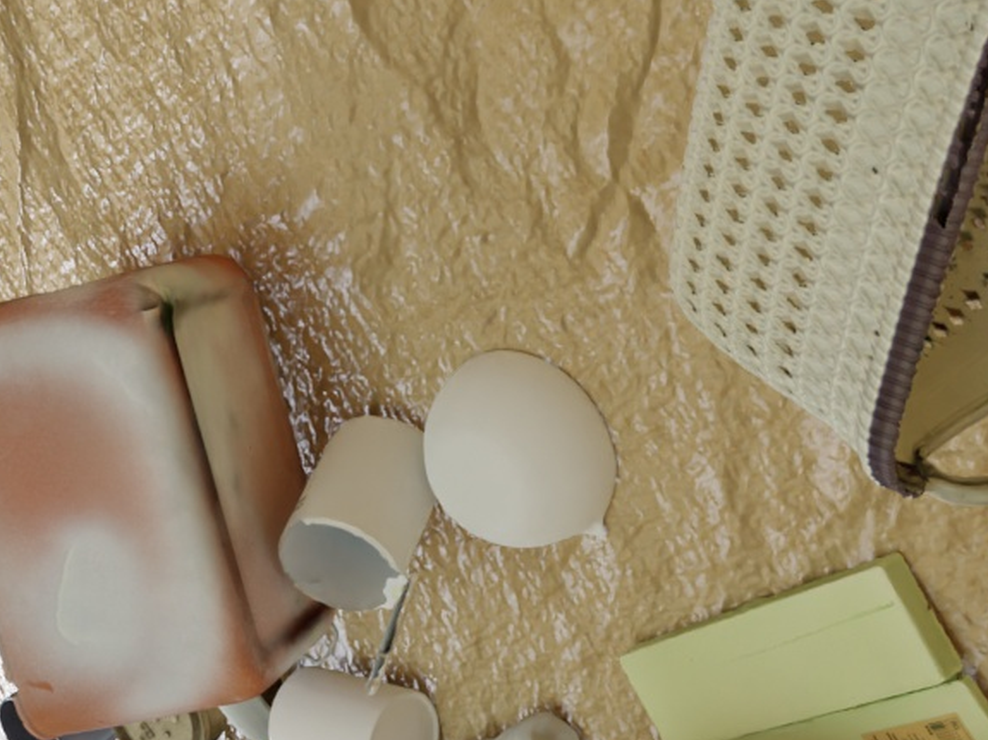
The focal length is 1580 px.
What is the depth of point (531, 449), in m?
0.84
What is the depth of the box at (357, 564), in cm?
89.9
